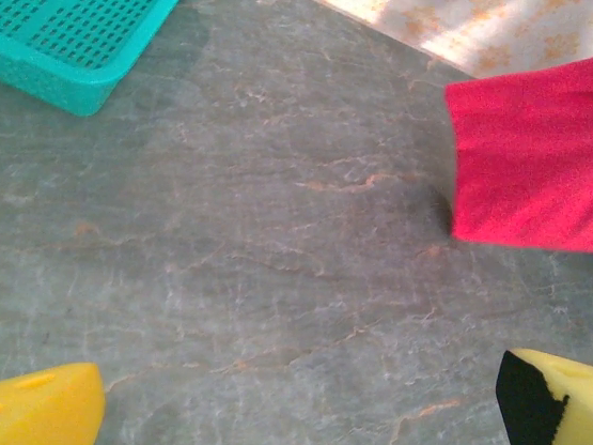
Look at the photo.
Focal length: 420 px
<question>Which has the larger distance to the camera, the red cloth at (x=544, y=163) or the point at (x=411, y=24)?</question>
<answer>point at (x=411, y=24)</answer>
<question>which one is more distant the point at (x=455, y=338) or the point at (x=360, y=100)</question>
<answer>point at (x=360, y=100)</answer>
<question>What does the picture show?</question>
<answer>A red cloth and a teal plastic basket lie on a grey, marble-patterned surface, with yellow gripper fingers at the lower corners.</answer>
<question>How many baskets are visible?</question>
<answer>There is one basket, partly in view.</answer>
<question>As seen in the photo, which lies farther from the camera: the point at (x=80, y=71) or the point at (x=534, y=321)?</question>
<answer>point at (x=534, y=321)</answer>
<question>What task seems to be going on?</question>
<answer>The gripper may be about to pick up the red cloth, perhaps to put it in the basket.</answer>
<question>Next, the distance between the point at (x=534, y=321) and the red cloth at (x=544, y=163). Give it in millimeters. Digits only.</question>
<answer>222</answer>
